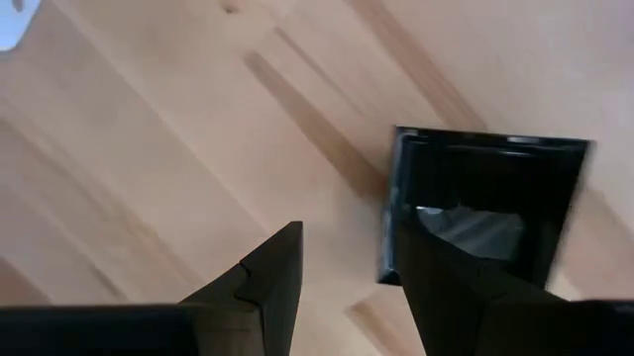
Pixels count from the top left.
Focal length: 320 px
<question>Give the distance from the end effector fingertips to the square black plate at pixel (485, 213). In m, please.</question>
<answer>That's about 0.047 meters.</answer>
